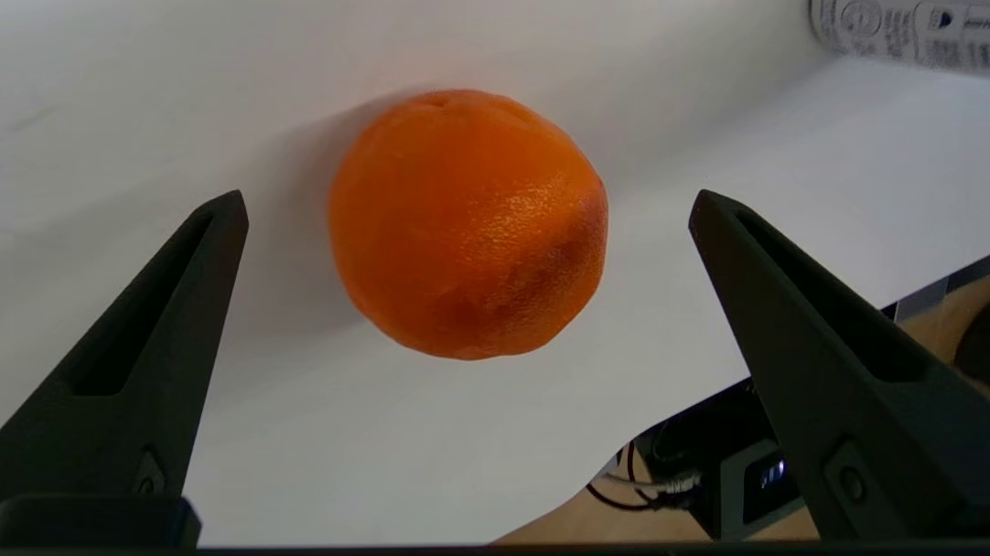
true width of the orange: 7.2 cm
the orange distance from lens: 13.3 cm
